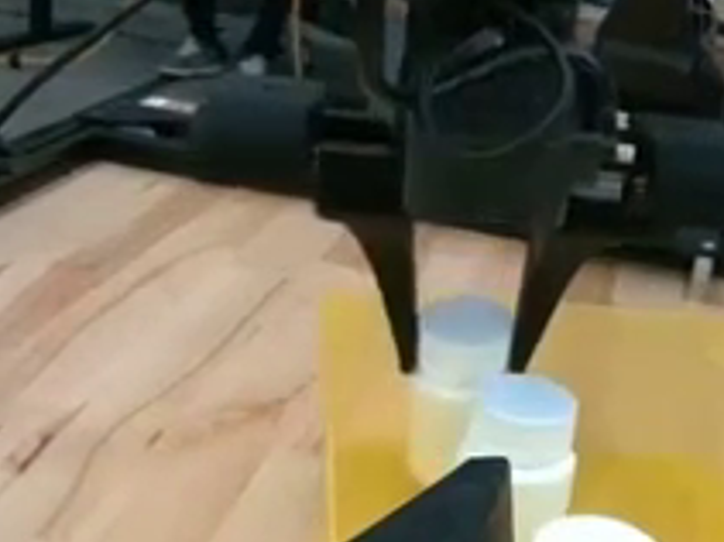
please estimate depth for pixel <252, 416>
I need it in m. 0.491m
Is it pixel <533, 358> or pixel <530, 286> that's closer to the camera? pixel <530, 286>
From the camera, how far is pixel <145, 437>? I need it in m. 0.469m
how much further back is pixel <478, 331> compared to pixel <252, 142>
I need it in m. 0.059m
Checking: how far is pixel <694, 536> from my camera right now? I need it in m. 0.427m
